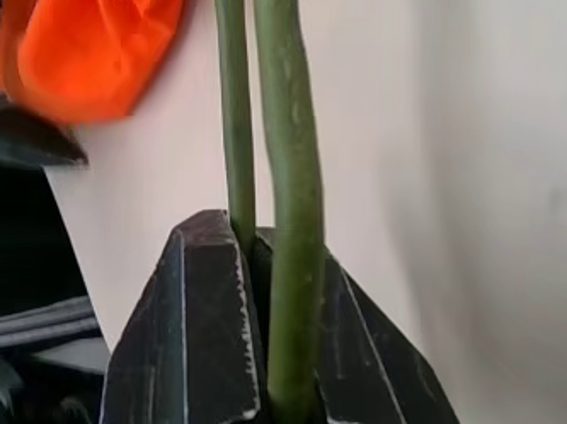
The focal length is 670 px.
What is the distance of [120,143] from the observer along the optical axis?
0.842 feet

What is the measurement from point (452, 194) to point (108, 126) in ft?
0.567

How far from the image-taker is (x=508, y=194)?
0.389 ft

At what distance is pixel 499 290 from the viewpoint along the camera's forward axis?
0.397 ft

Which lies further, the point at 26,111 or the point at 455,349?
the point at 26,111

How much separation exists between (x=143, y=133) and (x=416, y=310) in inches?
5.38

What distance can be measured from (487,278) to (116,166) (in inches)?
6.88

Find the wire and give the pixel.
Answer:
(290, 45)

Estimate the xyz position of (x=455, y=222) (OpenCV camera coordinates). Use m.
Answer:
(0.031, 0.002, 0.128)

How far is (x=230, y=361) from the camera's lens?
0.206ft

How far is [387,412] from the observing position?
6.2 centimetres

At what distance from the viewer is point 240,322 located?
0.067 m

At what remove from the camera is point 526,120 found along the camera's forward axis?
114mm

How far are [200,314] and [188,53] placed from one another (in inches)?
6.03

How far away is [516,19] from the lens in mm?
115

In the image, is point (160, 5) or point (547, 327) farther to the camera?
point (160, 5)

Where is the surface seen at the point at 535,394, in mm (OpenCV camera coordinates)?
(41, 30, 116)

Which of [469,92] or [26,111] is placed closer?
[469,92]
